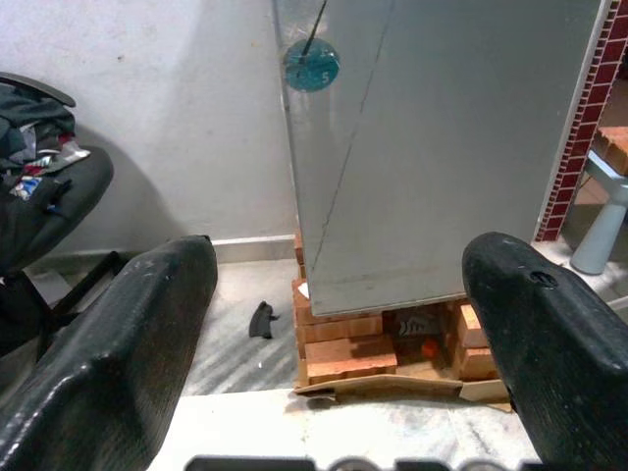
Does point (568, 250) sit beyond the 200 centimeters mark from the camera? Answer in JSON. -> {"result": false}
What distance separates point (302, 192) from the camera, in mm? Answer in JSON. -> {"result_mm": 659}
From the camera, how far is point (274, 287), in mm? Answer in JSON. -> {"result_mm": 1220}
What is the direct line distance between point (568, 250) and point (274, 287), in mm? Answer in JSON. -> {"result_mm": 926}
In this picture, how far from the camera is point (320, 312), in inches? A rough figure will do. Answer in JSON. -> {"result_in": 32}
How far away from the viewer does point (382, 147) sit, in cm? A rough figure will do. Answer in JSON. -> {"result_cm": 63}
